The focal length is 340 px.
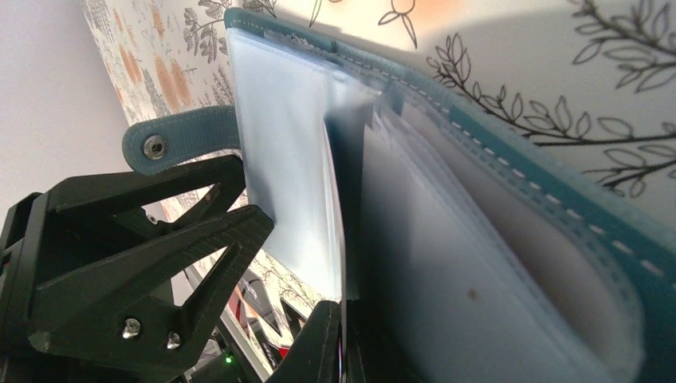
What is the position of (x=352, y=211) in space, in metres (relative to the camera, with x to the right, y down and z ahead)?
(0.004, 0.005, 0.092)

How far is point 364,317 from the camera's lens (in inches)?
3.07

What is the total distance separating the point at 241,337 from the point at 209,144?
0.38m

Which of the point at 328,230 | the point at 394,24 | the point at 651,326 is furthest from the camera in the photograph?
the point at 328,230

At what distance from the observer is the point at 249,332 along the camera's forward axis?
375 mm

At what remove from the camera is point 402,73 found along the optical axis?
2.95 inches

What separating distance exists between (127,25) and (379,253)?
1.029 ft

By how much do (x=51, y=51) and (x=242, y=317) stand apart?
47.4 centimetres

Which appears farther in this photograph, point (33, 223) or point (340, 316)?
point (33, 223)

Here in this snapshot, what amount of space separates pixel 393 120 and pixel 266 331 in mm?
277

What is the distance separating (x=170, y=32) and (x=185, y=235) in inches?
5.43

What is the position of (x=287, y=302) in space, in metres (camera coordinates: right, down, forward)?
(-0.033, 0.068, 0.216)

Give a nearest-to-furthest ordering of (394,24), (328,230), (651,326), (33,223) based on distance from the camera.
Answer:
(651,326) < (394,24) < (328,230) < (33,223)

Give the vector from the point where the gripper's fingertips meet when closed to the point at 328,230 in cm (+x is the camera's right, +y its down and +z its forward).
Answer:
(-0.6, -2.2, 1.7)

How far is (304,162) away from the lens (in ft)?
0.36

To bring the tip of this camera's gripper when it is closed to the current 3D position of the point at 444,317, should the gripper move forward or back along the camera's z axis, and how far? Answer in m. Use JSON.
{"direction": "back", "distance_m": 0.025}

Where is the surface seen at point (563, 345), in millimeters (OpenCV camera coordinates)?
(35, 24, 53)

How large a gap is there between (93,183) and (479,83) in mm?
155

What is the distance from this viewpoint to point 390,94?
2.97 inches

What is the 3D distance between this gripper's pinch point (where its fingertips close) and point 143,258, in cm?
7.6

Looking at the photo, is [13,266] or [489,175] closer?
[489,175]

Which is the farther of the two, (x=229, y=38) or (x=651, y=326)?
(x=229, y=38)

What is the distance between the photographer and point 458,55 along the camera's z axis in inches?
2.53

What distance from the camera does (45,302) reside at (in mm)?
109

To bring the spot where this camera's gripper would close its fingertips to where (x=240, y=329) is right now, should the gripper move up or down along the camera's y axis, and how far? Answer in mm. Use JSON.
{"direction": "down", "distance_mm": 133}

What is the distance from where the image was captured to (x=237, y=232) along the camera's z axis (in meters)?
0.14

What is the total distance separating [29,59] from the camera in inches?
18.83
